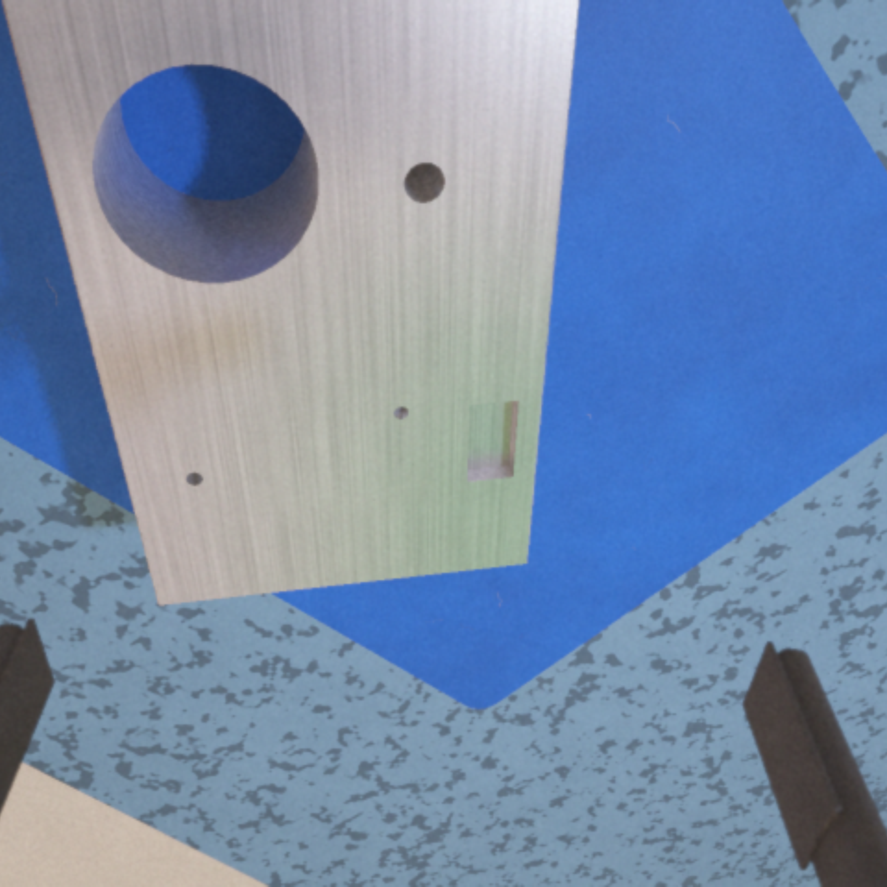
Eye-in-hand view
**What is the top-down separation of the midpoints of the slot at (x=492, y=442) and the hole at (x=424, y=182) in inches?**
3

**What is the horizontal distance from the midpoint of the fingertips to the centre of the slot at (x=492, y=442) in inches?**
3

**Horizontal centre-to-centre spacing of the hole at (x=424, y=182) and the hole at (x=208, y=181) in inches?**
2

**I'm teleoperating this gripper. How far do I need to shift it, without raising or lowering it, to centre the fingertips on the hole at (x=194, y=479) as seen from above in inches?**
3

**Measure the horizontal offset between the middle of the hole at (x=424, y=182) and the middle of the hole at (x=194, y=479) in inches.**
4

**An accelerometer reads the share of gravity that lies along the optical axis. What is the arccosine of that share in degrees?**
38

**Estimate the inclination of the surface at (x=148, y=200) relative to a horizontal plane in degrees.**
90

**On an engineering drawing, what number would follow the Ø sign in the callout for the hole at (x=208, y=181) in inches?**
2

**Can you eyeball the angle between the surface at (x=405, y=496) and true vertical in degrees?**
90

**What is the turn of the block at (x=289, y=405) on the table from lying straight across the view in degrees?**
89

